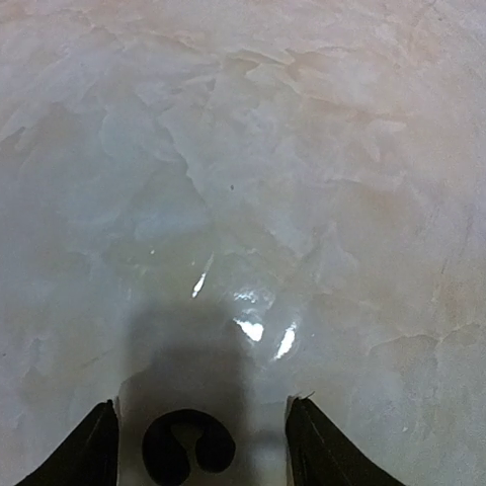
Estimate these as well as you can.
the small black earbud at pixel (161, 453) L/R: Left
